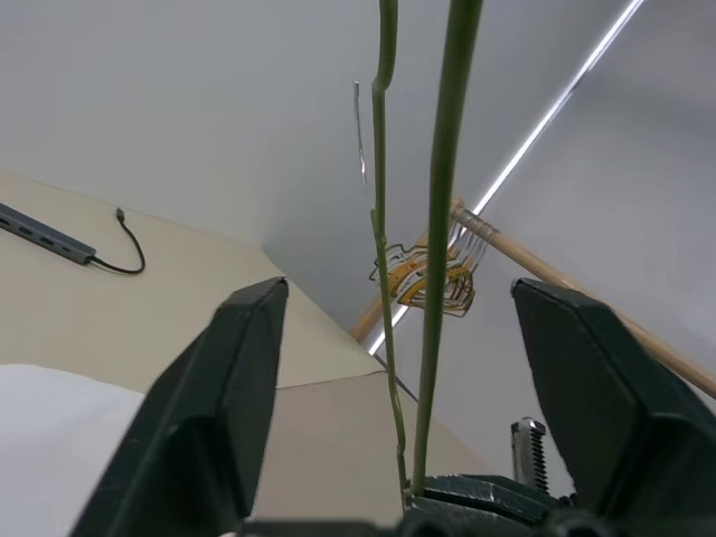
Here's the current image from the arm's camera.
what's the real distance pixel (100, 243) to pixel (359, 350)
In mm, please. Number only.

461

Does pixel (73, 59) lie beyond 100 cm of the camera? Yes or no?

No.

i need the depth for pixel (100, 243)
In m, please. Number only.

0.533

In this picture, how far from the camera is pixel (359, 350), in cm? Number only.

81.2

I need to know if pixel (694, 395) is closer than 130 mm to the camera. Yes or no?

Yes.

